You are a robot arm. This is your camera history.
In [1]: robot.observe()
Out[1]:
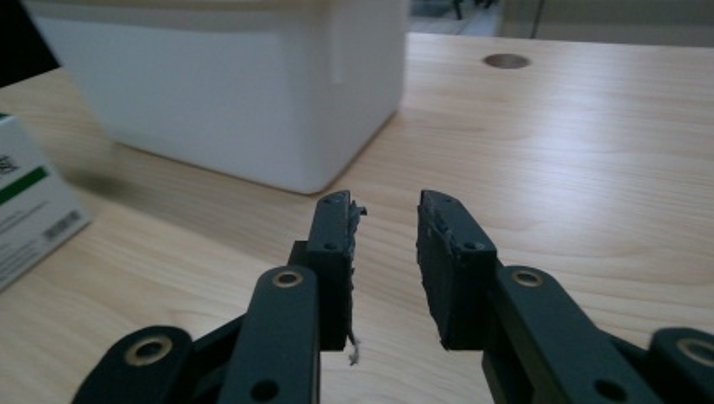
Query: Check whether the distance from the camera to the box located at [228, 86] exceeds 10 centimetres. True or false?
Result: True.
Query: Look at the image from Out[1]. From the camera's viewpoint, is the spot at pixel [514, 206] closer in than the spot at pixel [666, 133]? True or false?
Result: True.
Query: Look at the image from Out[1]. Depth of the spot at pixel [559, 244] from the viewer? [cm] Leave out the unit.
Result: 19
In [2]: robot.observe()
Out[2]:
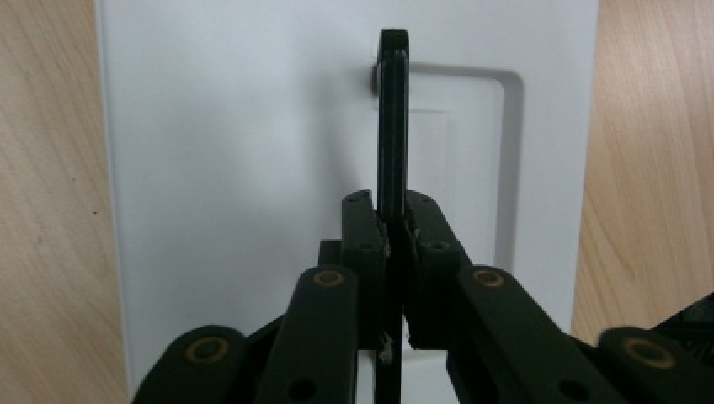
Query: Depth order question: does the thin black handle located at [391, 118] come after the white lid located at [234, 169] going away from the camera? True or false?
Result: False.
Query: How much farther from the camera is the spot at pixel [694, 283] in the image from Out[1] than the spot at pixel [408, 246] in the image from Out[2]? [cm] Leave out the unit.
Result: 8
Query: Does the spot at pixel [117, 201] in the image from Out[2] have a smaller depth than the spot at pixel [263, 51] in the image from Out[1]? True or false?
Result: True.
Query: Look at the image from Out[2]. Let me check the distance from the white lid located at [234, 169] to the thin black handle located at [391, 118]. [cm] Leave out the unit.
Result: 8
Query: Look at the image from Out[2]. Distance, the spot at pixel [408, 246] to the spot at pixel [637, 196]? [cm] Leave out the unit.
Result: 17
